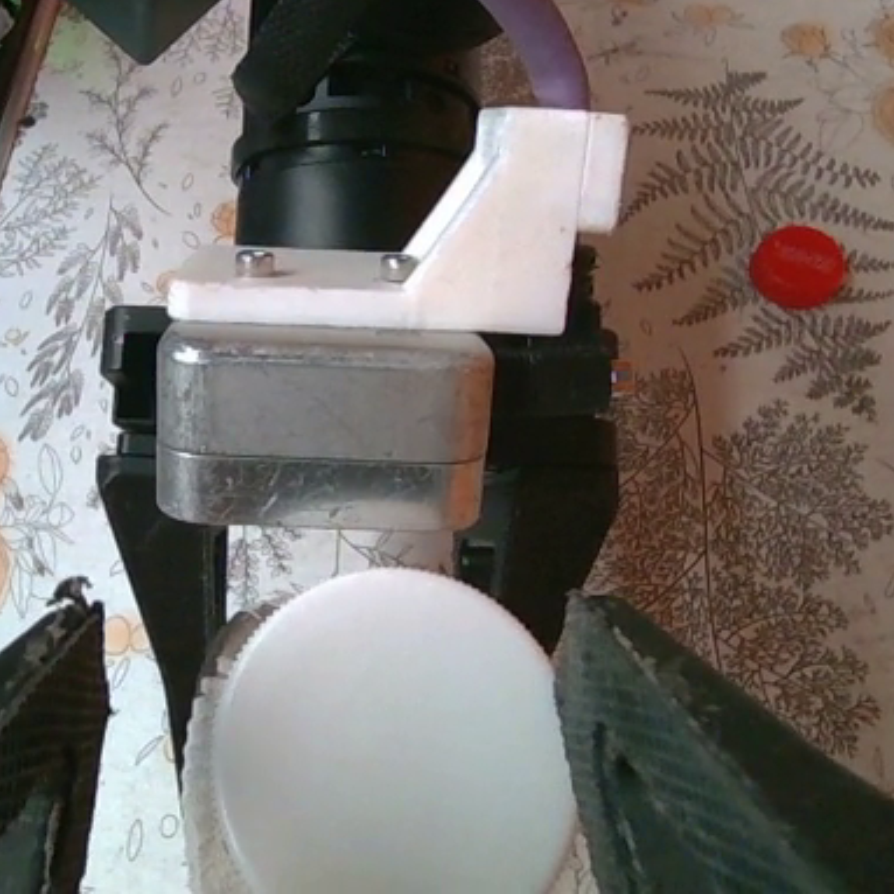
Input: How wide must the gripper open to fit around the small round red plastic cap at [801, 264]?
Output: 3.1 cm.
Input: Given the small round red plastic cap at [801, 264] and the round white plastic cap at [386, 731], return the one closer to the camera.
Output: The round white plastic cap.
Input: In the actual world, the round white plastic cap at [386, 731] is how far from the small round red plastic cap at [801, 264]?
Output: 28.9 cm.
